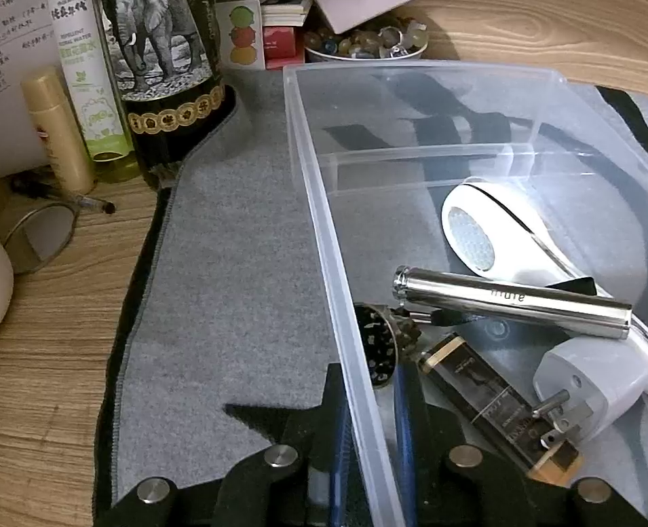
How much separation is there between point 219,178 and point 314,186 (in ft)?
0.428

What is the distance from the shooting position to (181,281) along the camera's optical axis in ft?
0.679

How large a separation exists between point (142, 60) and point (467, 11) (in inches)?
12.67

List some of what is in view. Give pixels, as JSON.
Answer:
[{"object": "clear bin", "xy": [556, 120]}]

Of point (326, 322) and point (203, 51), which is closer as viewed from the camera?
point (326, 322)

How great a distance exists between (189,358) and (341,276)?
10.3 centimetres

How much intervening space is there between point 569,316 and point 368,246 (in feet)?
0.359

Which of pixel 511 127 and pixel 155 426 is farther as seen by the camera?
pixel 511 127

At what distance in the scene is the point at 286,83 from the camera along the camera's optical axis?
0.186 meters

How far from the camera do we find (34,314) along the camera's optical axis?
0.210 meters

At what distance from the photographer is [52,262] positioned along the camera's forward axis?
0.236m

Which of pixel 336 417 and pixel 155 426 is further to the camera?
pixel 155 426

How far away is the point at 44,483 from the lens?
14.4cm

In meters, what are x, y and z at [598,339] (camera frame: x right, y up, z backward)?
(0.107, -0.030, -0.135)

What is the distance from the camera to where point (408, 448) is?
3.19 inches

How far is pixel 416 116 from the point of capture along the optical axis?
22.2 centimetres

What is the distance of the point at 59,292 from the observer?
22.0 centimetres

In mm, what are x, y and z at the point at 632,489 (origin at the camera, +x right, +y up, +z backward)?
(129, -98, -122)
